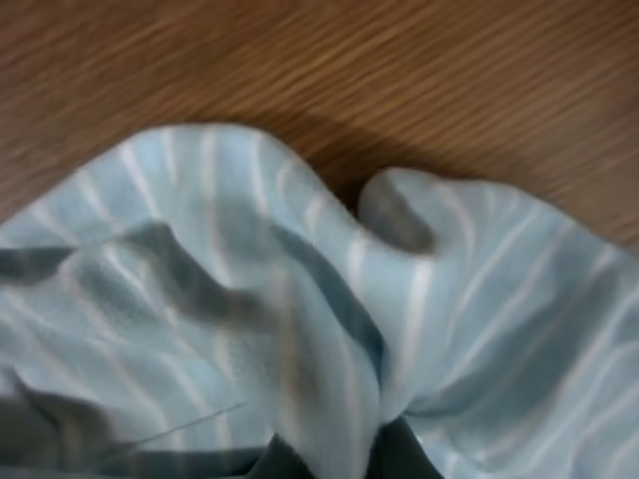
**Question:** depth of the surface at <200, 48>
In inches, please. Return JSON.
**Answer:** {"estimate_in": 3.7}

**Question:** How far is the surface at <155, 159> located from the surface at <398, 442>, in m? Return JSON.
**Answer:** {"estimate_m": 0.073}

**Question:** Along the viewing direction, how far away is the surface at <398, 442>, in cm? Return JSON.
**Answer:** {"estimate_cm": 6.3}

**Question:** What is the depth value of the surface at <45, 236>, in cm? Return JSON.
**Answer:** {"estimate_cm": 10.0}

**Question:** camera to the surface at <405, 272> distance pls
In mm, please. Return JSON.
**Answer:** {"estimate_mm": 81}

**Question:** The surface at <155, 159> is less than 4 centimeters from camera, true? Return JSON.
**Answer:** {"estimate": false}

